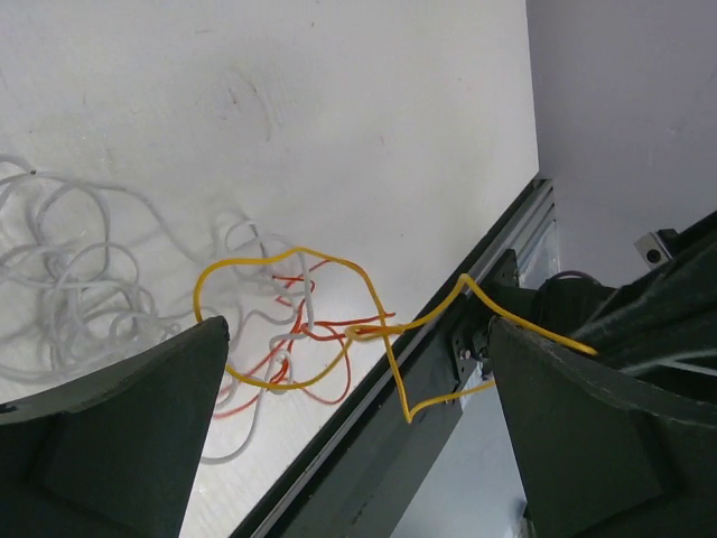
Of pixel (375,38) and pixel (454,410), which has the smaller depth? Pixel (375,38)
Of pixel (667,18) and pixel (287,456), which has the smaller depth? Pixel (287,456)
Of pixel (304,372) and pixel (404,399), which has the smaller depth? Pixel (304,372)
